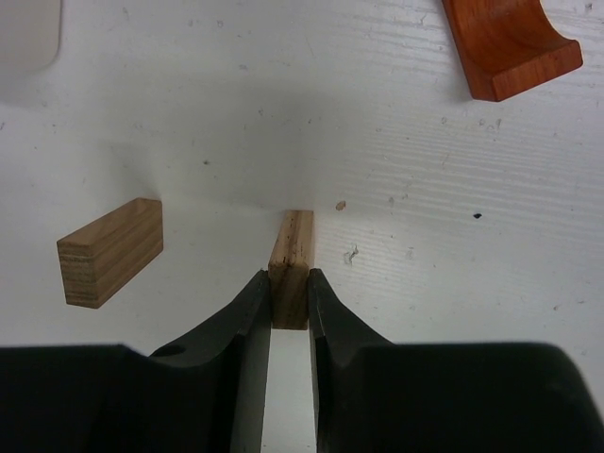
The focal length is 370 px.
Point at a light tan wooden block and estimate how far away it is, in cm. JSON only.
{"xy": [101, 255], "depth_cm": 15.1}
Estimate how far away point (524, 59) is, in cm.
13.0
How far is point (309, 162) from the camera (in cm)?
18.0
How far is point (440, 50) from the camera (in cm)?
15.5
